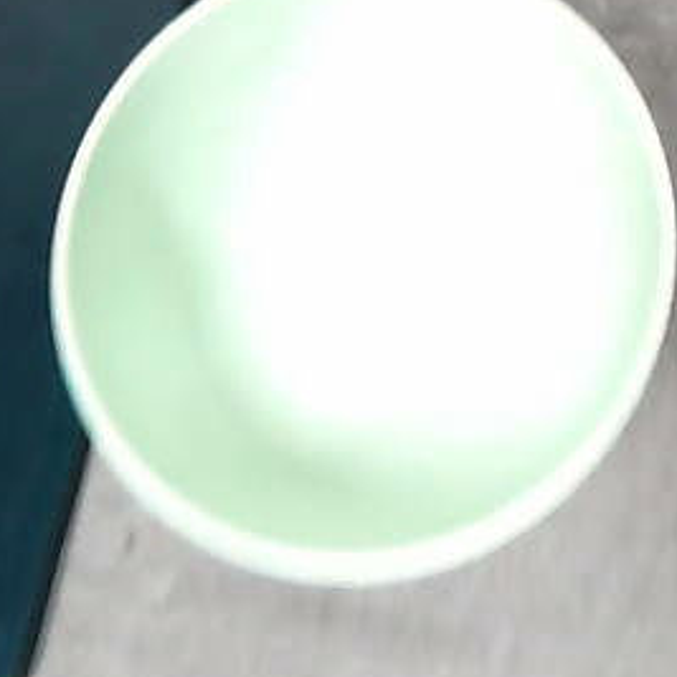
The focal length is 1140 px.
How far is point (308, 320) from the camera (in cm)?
30.4
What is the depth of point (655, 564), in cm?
28.5
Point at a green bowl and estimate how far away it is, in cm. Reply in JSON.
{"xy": [366, 221], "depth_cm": 30.4}
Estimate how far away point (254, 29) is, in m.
0.265
